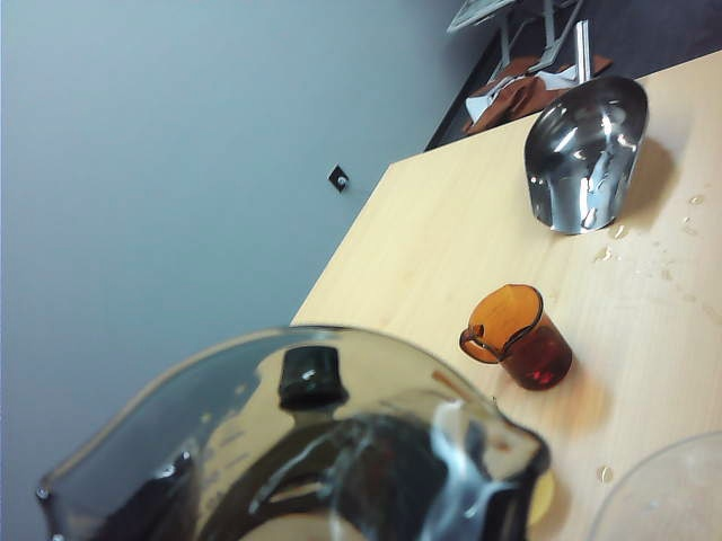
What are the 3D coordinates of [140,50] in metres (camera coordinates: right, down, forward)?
(-0.720, -0.695, 1.611)

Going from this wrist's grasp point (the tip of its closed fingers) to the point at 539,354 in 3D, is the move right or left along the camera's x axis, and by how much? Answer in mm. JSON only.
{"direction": "right", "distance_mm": 129}

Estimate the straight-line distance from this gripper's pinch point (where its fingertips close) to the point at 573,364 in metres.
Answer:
0.329

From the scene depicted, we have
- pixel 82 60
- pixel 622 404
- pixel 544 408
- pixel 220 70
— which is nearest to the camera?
pixel 622 404

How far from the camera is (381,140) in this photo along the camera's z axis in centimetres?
242.1

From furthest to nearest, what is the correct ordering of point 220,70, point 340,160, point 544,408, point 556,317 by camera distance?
point 340,160 > point 220,70 > point 556,317 > point 544,408

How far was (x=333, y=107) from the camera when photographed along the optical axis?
2.195 metres

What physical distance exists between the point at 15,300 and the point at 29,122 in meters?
0.484

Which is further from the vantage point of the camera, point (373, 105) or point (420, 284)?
point (373, 105)

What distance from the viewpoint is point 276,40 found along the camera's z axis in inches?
78.20

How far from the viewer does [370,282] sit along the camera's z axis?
0.648 meters

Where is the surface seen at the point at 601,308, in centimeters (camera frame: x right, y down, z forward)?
(18.0, 2.8, 40.0)

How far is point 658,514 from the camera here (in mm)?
282

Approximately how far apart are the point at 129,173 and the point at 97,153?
0.326ft

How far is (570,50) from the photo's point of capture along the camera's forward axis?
2537mm

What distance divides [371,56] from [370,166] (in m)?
0.496

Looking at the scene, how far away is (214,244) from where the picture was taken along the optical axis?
1.771 m

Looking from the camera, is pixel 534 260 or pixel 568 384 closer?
pixel 568 384

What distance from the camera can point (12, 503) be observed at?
131.8cm

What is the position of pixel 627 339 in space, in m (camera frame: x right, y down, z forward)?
(0.183, 0.048, 0.367)

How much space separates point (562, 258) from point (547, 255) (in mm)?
17

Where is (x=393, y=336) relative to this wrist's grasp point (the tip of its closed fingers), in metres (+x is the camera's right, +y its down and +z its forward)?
(0.033, 0.030, 0.446)

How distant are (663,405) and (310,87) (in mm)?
2021

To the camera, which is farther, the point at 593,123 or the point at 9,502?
the point at 9,502

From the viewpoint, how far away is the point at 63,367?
1.421m

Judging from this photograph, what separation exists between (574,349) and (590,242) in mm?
116

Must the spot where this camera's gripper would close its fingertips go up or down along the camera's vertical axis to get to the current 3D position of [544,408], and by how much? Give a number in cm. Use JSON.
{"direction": "down", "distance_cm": 6.1}
